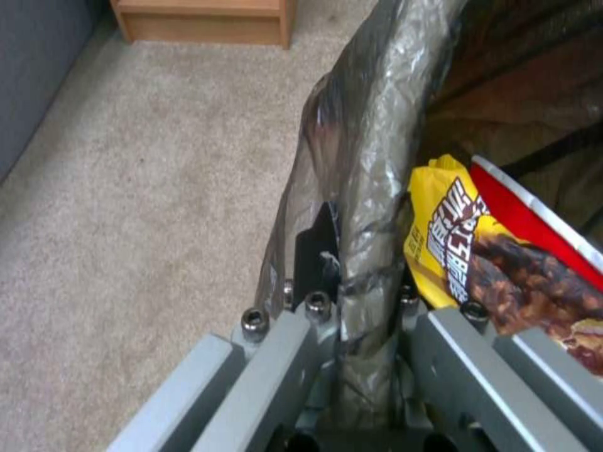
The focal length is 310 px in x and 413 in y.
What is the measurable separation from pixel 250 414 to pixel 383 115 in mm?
73

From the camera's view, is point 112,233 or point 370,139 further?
point 112,233

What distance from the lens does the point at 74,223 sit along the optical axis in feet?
1.618

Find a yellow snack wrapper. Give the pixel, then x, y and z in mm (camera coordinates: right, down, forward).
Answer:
[446, 233], at (83, 1, 174)

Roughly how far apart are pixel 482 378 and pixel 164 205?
0.511 meters

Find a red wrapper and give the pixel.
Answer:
[534,220]

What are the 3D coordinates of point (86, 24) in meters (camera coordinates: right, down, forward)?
(-0.503, -0.365, 0.714)

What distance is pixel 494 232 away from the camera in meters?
0.168

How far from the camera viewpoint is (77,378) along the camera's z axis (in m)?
0.385

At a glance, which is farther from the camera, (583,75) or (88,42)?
(88,42)

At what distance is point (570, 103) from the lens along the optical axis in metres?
0.211

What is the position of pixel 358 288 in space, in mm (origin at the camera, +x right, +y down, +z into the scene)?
(18, 14, 95)

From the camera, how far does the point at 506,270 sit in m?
0.164

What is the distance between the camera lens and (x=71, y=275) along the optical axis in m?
0.451

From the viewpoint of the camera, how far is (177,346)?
15.75 inches

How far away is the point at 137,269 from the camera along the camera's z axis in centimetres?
45.4

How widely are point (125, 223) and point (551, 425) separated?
544mm

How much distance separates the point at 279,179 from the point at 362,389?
0.441m

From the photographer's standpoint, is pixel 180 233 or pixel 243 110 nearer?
pixel 180 233
